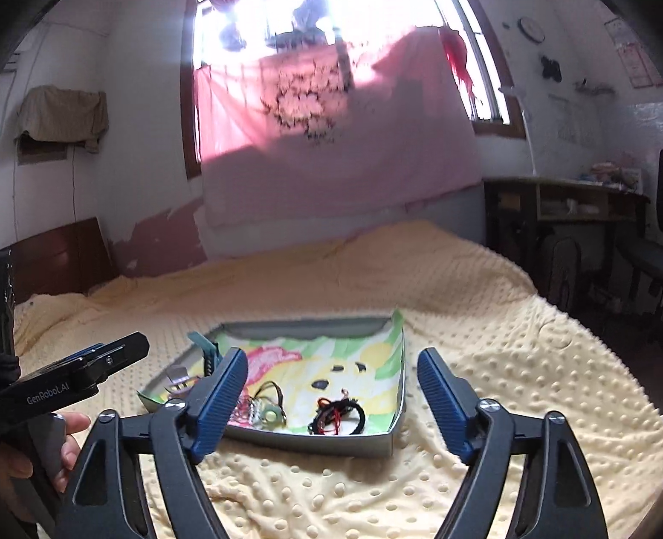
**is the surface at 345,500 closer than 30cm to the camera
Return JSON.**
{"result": true}

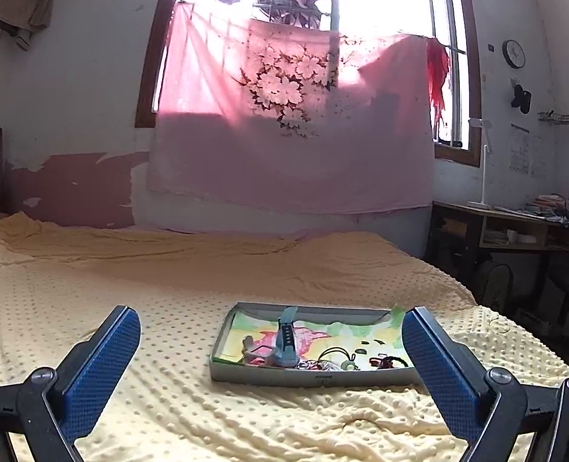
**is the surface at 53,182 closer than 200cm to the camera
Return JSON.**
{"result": true}

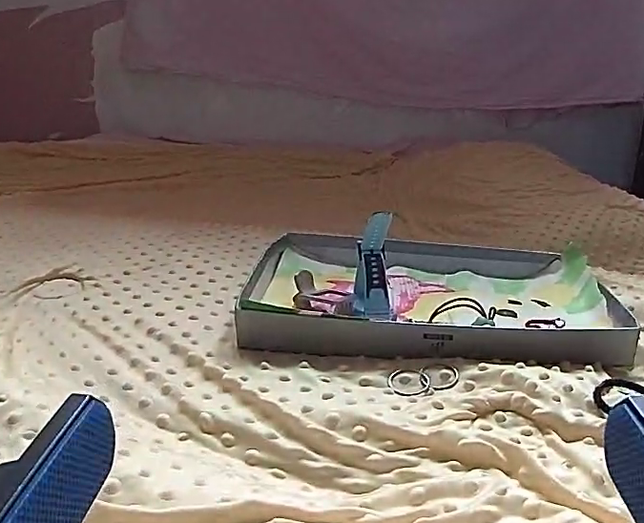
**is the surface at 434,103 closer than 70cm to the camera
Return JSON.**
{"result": false}

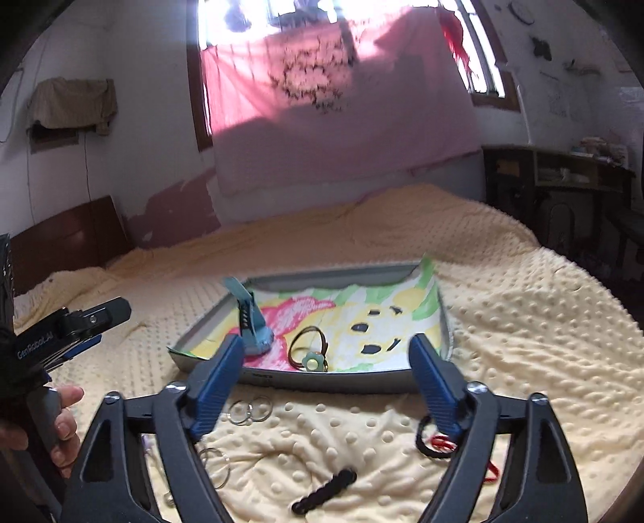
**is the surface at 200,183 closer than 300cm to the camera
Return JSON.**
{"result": true}

